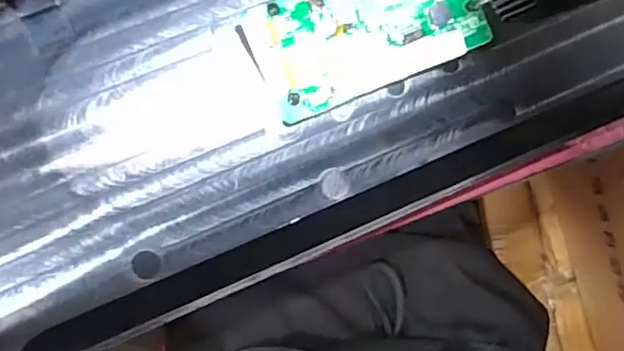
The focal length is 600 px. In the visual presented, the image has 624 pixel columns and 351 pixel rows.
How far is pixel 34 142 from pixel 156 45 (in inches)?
2.38

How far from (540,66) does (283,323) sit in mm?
262

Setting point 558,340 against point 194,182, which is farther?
point 558,340

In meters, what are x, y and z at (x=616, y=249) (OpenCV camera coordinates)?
(0.360, 0.086, 0.679)

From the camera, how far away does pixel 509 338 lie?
449 mm

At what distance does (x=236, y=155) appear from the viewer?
0.805ft

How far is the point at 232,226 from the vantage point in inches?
9.52

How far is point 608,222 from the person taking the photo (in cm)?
67.8

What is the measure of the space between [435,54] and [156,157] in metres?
0.122

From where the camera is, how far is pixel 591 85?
25.6cm

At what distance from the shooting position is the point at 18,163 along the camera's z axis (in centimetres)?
23.8

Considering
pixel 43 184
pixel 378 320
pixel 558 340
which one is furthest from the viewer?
pixel 558 340

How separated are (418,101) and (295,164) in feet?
0.193

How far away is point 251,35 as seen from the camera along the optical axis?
239 millimetres

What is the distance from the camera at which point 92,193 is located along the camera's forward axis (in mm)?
240

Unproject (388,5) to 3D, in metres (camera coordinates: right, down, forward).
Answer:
(0.032, -0.070, 0.244)

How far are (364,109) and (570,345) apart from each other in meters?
0.738

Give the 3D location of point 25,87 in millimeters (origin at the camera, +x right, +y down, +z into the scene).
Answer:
(-110, -34, 238)

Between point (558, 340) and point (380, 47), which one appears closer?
point (380, 47)

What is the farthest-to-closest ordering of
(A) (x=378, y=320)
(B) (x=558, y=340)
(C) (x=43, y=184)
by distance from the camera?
1. (B) (x=558, y=340)
2. (A) (x=378, y=320)
3. (C) (x=43, y=184)

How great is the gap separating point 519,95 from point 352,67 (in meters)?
0.075

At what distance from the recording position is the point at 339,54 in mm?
244
